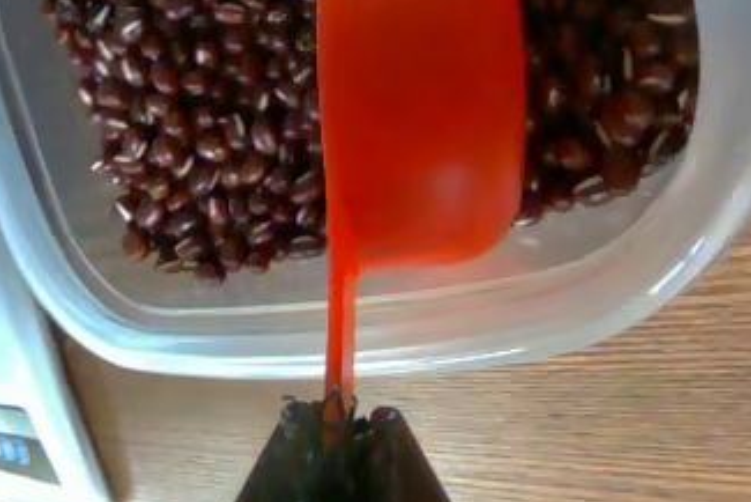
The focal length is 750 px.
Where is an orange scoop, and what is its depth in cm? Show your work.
Position in the image: (421, 58)
Endpoints: (327, 157), (523, 152)
Size in the image = √((523 − 327)² + (157 − 152)²) = 196 px
Physical size ≈ 2.7 cm
Distance = focal length × physical size / size in the image = 750 × 2.7 / 196 = 10.3 cm
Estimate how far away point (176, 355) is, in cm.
14.6
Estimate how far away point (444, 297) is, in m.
0.114
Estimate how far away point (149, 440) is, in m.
0.298
